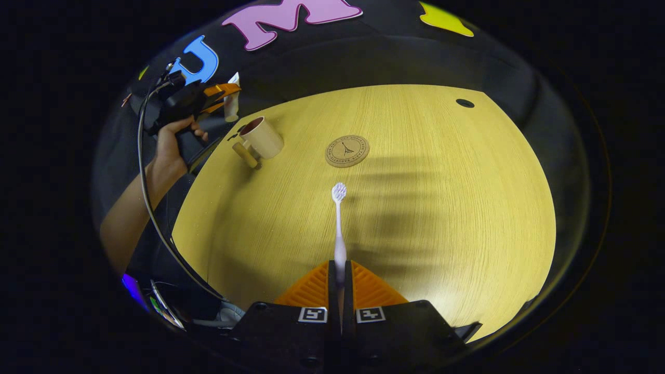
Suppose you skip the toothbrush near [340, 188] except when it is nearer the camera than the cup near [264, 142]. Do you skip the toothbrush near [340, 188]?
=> no
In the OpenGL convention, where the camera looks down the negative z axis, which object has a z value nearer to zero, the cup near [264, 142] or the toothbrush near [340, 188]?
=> the toothbrush
